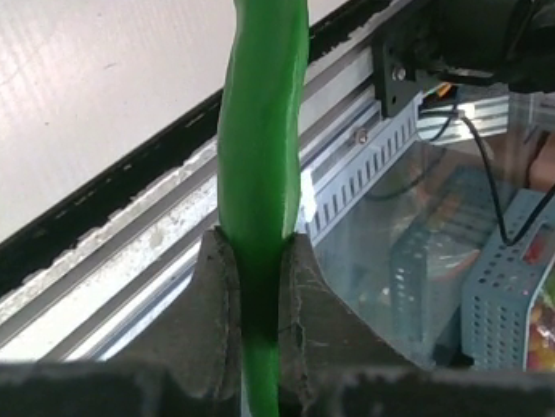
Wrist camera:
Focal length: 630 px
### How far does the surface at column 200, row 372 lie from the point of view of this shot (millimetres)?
72

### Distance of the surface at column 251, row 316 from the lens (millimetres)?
128

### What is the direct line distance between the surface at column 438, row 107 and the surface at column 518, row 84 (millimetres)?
109

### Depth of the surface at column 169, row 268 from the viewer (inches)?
13.1

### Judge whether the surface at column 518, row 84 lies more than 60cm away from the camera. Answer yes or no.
No.

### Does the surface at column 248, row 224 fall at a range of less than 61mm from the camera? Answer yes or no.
No.

